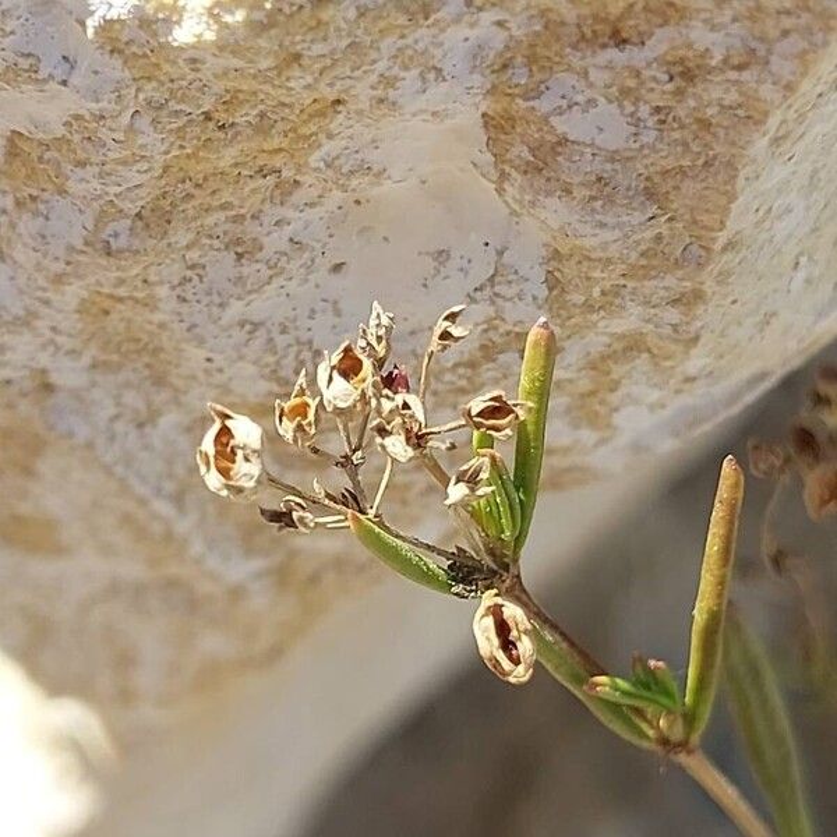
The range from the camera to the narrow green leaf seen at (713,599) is 0.09 m.
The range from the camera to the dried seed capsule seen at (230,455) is 0.08 m.
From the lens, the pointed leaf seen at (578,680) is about 0.09 m away.
